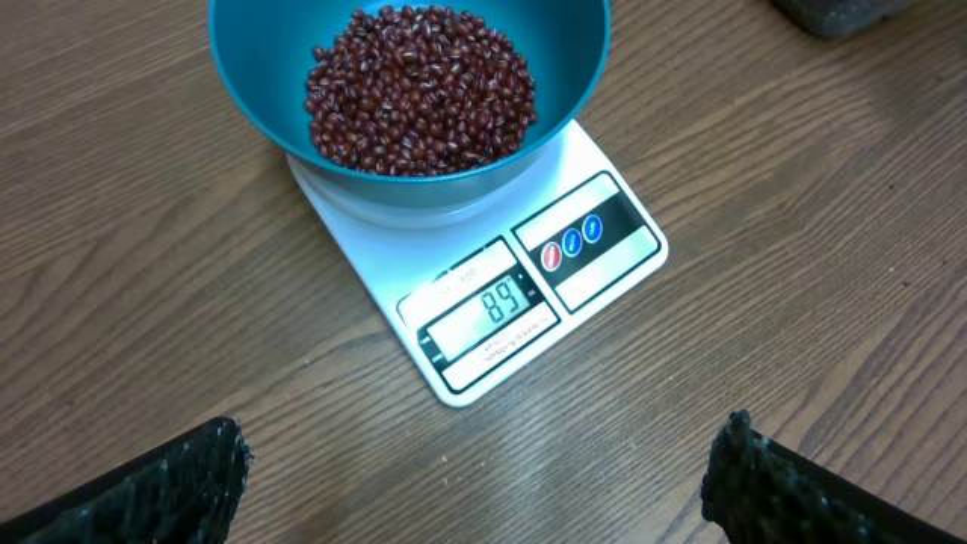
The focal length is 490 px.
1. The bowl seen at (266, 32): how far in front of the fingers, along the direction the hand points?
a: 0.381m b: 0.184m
b
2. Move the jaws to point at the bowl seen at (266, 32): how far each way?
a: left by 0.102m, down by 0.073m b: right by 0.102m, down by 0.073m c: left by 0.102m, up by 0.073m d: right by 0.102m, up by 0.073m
c
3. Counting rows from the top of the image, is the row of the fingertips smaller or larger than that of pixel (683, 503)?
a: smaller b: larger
a
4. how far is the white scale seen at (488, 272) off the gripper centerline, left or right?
Right by 0.002m.
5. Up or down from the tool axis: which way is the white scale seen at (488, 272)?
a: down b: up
a
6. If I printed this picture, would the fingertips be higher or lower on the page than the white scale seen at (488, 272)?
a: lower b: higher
a
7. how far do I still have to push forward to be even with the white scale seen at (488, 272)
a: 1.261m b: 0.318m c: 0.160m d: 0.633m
c
